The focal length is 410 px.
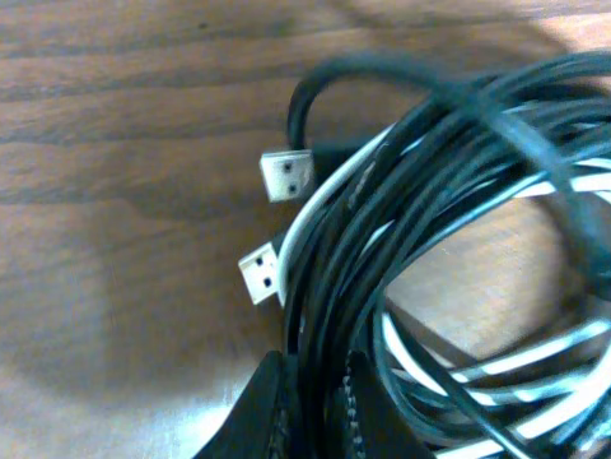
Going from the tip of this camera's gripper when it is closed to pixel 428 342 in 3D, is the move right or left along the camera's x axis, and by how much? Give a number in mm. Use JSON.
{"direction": "right", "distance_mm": 34}

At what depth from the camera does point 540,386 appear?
11.7cm

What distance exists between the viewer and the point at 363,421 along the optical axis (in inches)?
2.38

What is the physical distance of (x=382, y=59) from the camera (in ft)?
0.376

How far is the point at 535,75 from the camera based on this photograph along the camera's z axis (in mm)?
102

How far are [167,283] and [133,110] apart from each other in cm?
4.7

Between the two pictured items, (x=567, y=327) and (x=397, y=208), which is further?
(x=567, y=327)

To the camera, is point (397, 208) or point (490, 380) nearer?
point (397, 208)

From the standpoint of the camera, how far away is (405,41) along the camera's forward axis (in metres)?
0.118

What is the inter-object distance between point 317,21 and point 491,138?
0.058 meters

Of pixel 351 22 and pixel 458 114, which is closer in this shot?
pixel 458 114

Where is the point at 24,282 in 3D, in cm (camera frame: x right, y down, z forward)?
(-7.2, 1.4, 10.8)

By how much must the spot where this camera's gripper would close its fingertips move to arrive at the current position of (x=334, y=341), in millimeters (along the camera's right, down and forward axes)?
(5, -9, -1)

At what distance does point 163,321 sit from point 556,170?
108 millimetres

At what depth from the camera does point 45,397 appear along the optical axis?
0.109m

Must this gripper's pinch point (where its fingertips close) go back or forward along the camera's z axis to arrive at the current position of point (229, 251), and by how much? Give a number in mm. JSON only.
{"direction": "forward", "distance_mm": 18}

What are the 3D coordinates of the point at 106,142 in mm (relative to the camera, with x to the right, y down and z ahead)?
(-52, -23, 109)

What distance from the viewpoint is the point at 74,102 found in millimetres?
108

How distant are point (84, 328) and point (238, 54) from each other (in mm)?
84

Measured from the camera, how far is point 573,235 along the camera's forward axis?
12.3 cm

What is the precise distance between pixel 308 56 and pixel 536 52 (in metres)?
0.070

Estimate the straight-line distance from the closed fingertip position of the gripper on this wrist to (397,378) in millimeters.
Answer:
29

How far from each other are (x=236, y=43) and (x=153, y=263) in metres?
0.063

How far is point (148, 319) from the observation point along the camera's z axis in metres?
0.111

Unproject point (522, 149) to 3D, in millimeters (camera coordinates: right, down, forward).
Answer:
(51, -19, 95)
